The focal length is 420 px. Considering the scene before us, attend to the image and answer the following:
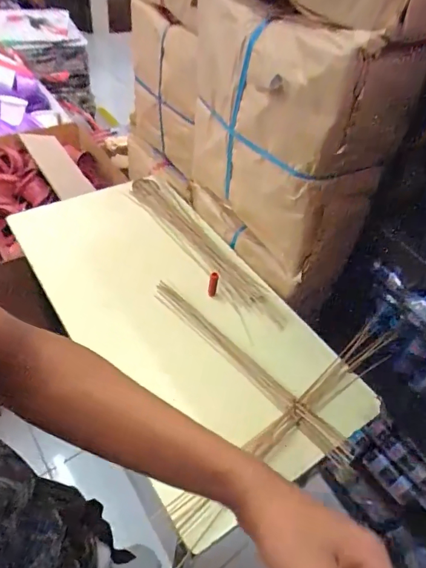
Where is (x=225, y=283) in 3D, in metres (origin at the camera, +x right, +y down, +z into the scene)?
(0.026, -0.001, 0.877)

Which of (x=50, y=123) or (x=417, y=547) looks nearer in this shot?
(x=417, y=547)

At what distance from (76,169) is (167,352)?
2.856ft

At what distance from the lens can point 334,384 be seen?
733mm

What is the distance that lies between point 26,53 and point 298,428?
7.826 ft

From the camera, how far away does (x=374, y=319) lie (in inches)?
37.84

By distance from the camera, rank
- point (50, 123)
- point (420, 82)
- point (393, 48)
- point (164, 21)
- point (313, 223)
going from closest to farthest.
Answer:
point (393, 48) → point (420, 82) → point (313, 223) → point (164, 21) → point (50, 123)

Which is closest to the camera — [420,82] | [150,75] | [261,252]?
[420,82]

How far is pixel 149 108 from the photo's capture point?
1189 millimetres

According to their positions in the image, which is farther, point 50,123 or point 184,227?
point 50,123

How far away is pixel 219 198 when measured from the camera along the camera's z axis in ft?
3.051

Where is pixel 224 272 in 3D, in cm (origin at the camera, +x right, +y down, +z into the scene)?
(2.6, -2.4, 90.8)

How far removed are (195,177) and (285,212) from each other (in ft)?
1.166

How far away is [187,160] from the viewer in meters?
1.078

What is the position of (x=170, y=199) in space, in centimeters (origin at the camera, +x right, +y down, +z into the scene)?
(-10.9, -21.6, 107.1)

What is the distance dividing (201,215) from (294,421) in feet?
1.811

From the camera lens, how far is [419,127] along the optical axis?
67.3 centimetres

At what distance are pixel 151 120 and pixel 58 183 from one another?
37.8cm

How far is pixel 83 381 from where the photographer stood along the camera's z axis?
346 mm

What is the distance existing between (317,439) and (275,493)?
0.398 m

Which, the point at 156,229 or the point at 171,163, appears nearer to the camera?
the point at 156,229

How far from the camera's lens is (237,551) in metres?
1.162

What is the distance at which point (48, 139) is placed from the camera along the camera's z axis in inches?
57.49
